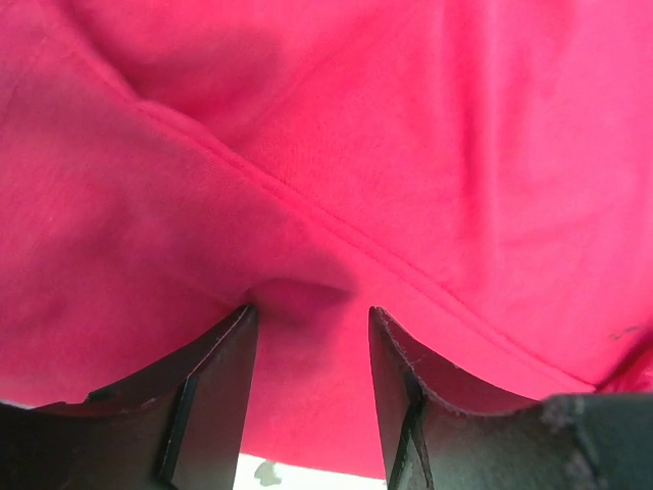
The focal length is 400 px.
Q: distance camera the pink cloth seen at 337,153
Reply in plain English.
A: About 14.1 cm.
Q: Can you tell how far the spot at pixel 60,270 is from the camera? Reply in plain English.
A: Its depth is about 11.7 cm.
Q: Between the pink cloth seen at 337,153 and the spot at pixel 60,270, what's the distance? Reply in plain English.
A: Around 9.5 cm, point to point.
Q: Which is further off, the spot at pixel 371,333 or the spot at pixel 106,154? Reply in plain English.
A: The spot at pixel 371,333 is deeper.
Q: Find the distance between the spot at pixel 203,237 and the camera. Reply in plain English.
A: That's 12.8 cm.
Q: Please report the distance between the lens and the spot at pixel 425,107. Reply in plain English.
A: Somewhere near 15.1 cm.
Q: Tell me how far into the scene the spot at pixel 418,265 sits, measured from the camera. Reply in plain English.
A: Depth: 17.4 cm.
